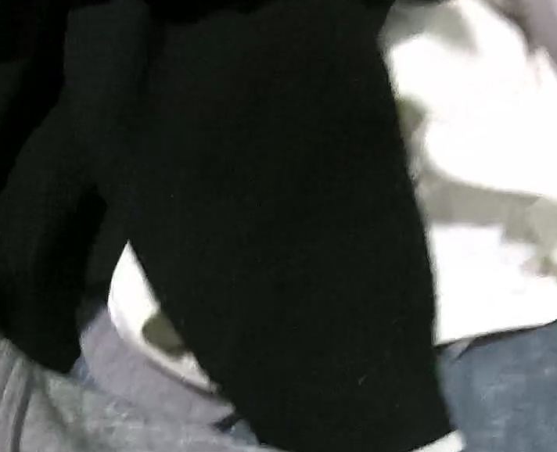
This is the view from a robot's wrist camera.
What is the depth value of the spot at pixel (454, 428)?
141 mm

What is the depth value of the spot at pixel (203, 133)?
153 mm

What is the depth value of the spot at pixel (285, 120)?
154 mm

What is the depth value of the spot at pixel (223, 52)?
157 mm

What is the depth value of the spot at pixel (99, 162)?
157 mm

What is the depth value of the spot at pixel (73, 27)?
166 mm

